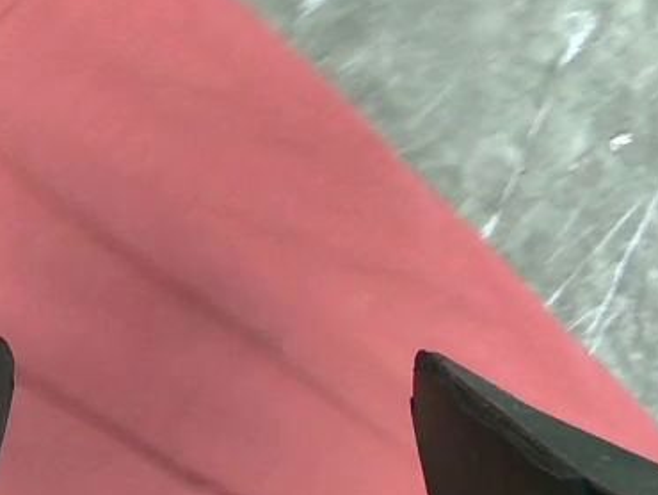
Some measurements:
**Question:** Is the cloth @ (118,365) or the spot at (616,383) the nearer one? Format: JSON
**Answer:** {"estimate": "cloth @ (118,365)"}

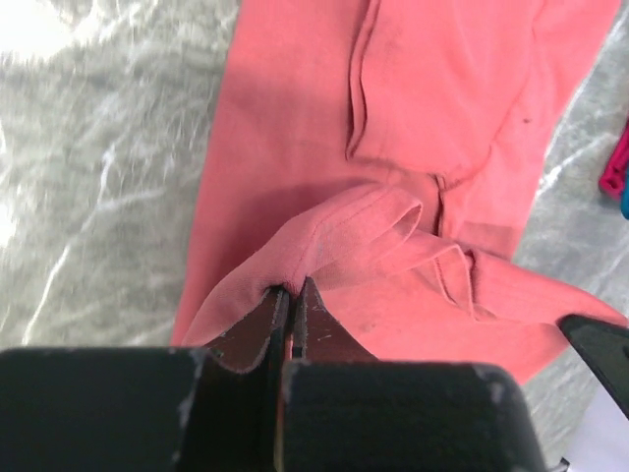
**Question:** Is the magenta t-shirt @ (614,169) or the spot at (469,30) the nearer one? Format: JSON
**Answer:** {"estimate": "spot at (469,30)"}

